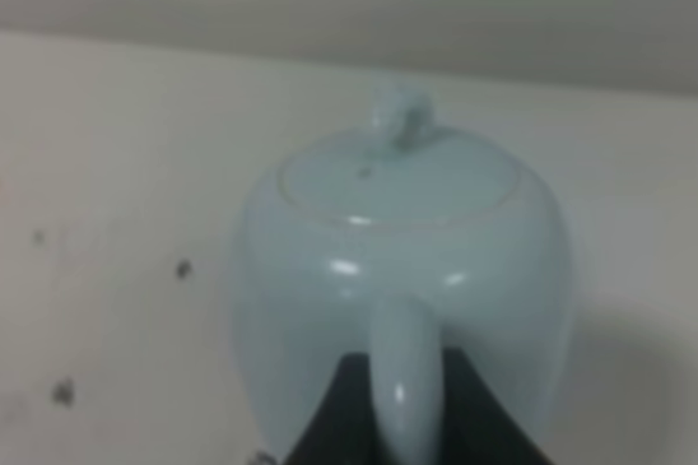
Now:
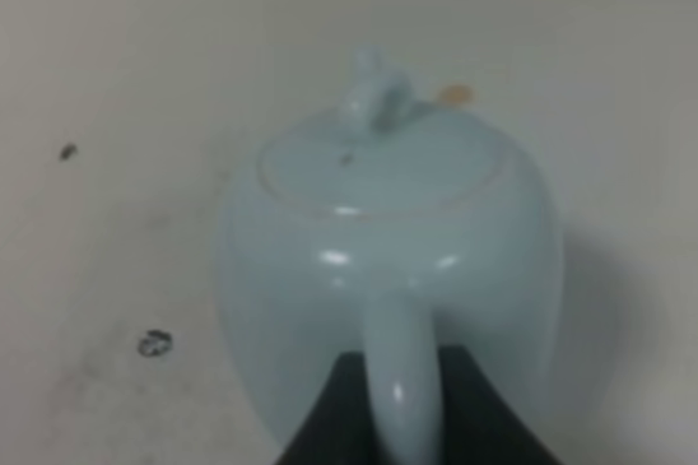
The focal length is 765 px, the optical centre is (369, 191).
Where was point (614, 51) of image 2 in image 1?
[690, 203]
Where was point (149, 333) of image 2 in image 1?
[258, 456]
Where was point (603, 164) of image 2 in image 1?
[680, 323]
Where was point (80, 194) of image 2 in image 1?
[195, 313]
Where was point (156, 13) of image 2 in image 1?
[259, 131]
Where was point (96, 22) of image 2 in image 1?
[205, 137]
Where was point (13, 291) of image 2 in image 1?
[138, 407]
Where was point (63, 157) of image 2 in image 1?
[179, 274]
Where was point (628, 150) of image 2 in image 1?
out of view
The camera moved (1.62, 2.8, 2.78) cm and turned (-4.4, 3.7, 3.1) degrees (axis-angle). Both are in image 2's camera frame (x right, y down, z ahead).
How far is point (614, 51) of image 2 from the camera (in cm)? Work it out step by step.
Match in image 1: (690, 203)
Lens distortion: small
With the camera's turn undone = (690, 203) rotated by (4.4, -3.7, -3.1) degrees = (633, 129)
Parallax in y = 129 - 51 = 78 px
Pixels from centre = 129 - 191 = -62 px
Depth = (focal length * move down - pixels from centre * move ahead) / parallax = (765 * 2.8 - (-62) * 2.78) / 78 = (2142 - (-172.36)) / 78 = 2314.36 / 78 = 29.7 cm
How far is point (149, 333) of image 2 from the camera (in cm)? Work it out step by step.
Match in image 1: (258, 456)
Lens distortion: small
With the camera's turn undone = (258, 456) rotated by (4.4, -3.7, -3.1) degrees = (223, 401)
Parallax in x = 223 - 149 = 74 px
Pixels from centre = 223 - 369 = -146 px
Depth = (focal length * move right - pixels from centre * move ahead) / parallax = (765 * 1.62 - (-146) * 2.78) / 74 = (1239.3 - (-405.88)) / 74 = 1645.18 / 74 = 22.2 cm
